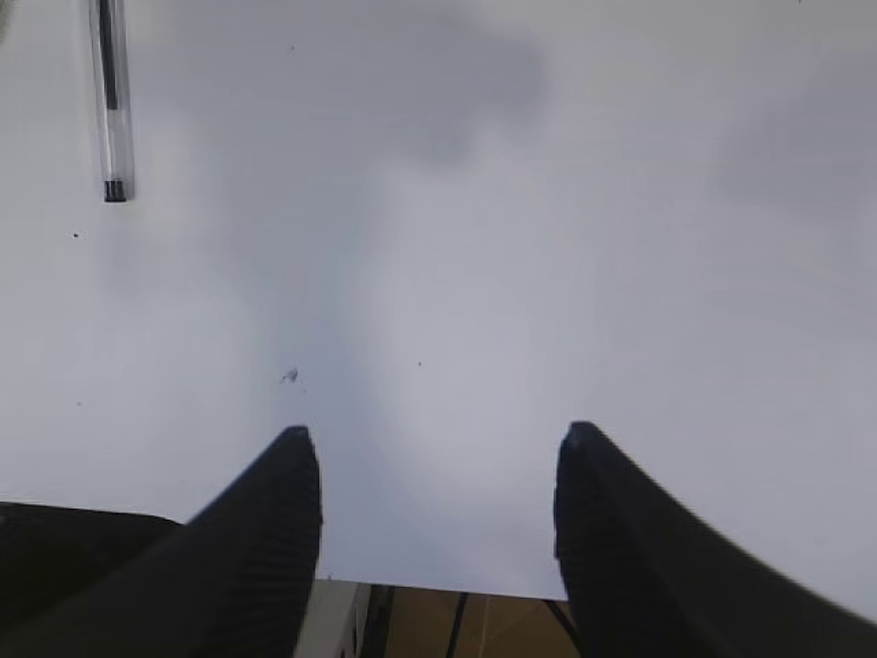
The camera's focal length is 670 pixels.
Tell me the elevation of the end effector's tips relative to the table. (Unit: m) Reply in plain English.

To bring its tips level with the table, the hand must descend 0.174m.

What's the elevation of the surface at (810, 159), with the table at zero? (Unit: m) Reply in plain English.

Relative to the table, the height of the surface at (810, 159) is 0.000m.

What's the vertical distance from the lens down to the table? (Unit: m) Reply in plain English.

The lens's height over the table is 0.288m.

